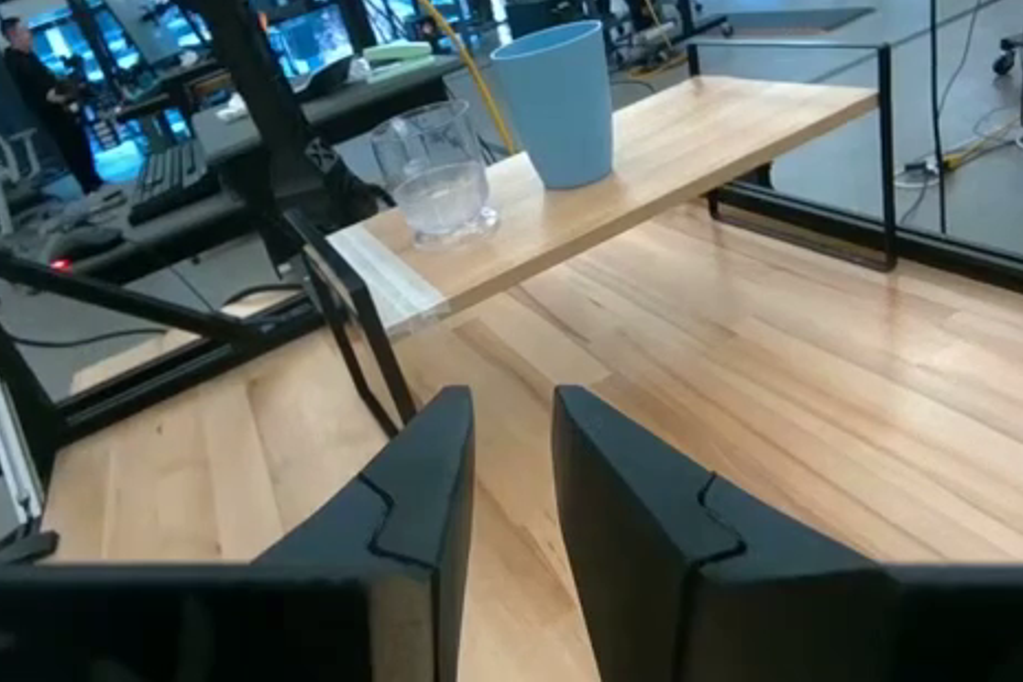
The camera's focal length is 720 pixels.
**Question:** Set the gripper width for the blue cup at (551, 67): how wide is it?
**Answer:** ~7.0 cm

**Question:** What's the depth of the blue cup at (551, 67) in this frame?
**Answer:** ~47.4 cm

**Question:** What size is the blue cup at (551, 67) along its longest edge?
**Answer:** ~11.5 cm

